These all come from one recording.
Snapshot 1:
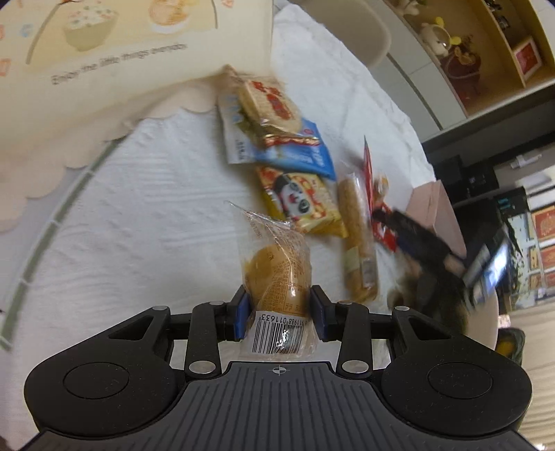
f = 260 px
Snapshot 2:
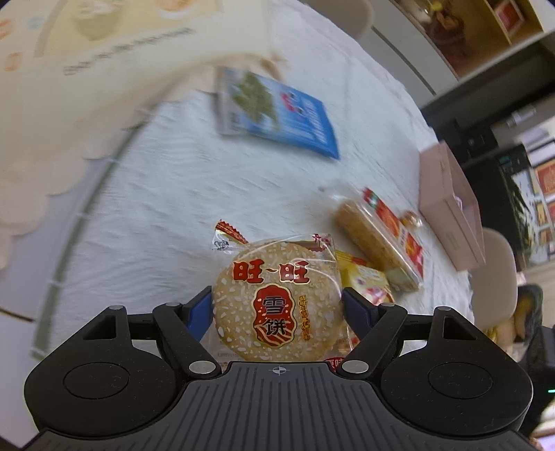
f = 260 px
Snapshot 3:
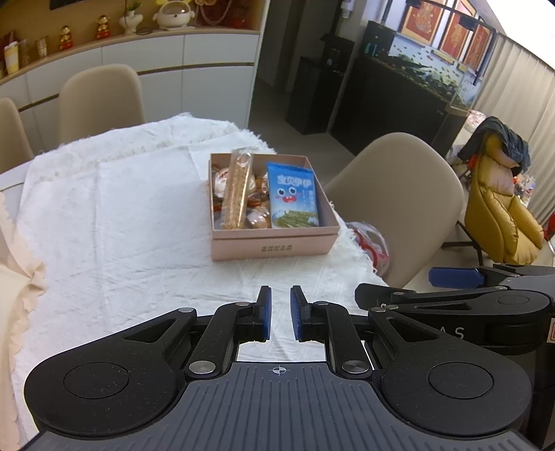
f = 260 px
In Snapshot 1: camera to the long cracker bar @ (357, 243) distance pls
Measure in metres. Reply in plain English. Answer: The long cracker bar @ (357, 243) lies at roughly 0.285 m from the camera.
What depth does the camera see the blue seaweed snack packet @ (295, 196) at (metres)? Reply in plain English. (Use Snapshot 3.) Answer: The picture puts the blue seaweed snack packet @ (295, 196) at a depth of 0.444 m.
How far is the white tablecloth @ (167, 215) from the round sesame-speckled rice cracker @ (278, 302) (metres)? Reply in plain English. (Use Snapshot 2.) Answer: Between the white tablecloth @ (167, 215) and the round sesame-speckled rice cracker @ (278, 302), the distance is 0.096 m.
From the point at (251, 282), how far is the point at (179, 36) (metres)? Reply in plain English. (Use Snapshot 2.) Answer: A string stretched from the point at (251, 282) to the point at (179, 36) would measure 0.199 m.
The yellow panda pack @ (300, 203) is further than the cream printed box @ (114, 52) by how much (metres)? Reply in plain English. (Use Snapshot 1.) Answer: Along the optical axis, the yellow panda pack @ (300, 203) lies beyond the cream printed box @ (114, 52) by 0.111 m.
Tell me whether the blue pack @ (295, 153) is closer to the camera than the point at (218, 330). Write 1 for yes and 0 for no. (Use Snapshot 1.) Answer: 0
